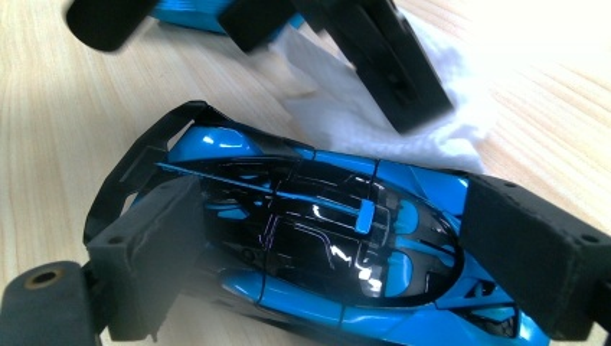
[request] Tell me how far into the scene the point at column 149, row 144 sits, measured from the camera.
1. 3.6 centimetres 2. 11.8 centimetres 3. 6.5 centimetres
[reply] 2.
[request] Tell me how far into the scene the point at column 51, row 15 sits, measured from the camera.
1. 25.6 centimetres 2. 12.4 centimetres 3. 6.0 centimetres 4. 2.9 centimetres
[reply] 1.
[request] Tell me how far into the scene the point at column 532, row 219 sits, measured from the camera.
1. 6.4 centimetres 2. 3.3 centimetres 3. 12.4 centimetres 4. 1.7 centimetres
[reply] 1.
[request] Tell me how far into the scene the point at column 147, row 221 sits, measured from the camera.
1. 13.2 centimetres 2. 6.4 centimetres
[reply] 2.
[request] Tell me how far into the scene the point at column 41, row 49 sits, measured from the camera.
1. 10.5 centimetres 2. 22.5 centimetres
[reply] 2.
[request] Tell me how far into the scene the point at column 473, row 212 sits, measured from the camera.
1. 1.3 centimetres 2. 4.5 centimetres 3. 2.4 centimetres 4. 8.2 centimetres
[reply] 4.
